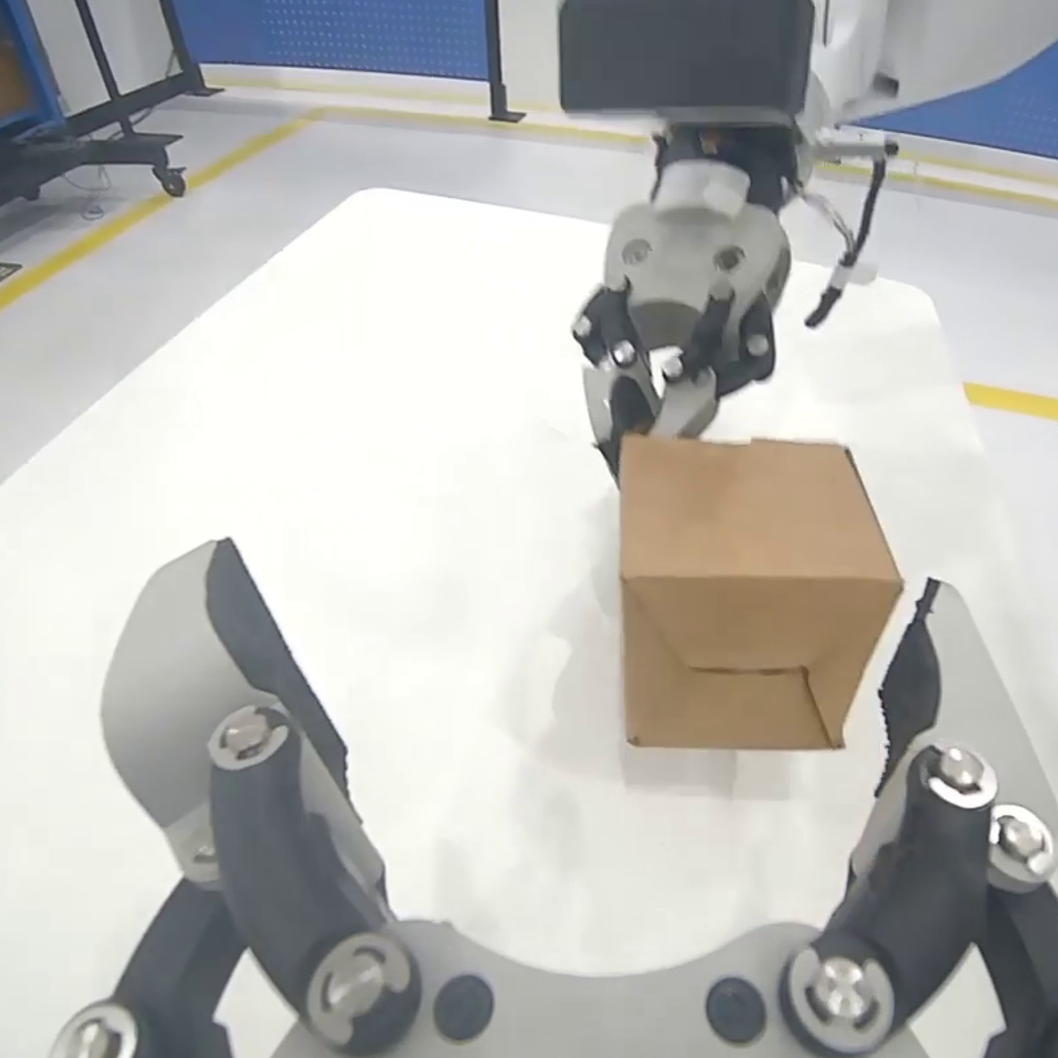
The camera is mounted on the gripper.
[INFO] the cardboard seen at 759,576 width estimate: 81mm
